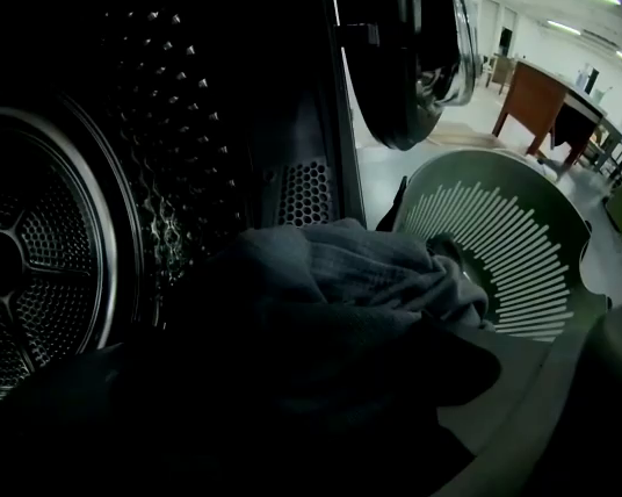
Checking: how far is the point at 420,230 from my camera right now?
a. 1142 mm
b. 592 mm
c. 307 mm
c

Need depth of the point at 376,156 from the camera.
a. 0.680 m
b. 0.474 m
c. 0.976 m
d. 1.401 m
a

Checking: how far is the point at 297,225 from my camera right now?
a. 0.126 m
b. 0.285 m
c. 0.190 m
a

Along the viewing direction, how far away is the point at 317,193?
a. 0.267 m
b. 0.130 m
b

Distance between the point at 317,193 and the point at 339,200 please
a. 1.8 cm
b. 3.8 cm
a

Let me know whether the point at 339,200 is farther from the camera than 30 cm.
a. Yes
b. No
b

